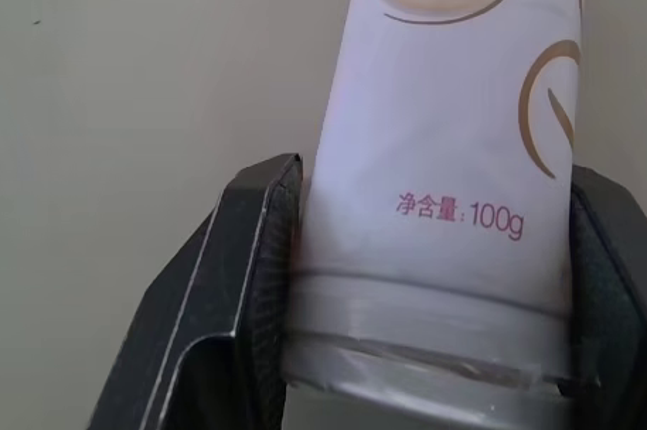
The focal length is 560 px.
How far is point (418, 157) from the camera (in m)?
0.078
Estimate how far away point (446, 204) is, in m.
0.074
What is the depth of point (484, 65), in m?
0.084
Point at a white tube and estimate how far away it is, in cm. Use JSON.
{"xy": [431, 296], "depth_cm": 7.1}
